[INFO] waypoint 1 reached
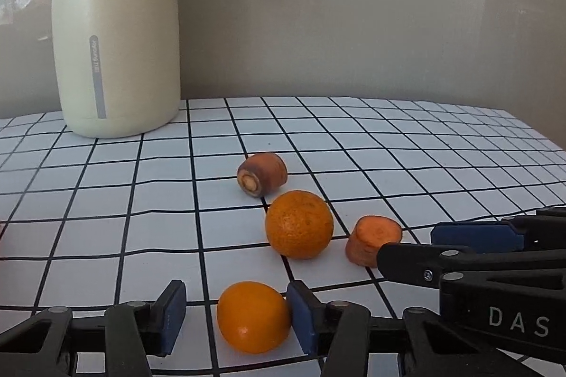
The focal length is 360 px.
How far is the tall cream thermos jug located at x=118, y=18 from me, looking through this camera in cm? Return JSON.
{"estimate_cm": 27.2}
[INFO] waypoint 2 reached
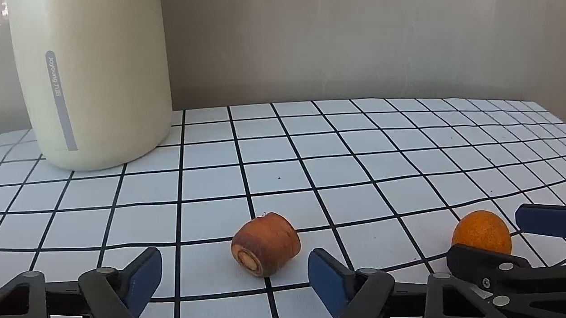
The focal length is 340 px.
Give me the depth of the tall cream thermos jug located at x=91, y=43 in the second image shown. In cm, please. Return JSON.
{"estimate_cm": 20.9}
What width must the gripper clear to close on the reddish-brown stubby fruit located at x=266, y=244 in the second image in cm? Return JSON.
{"estimate_cm": 3.4}
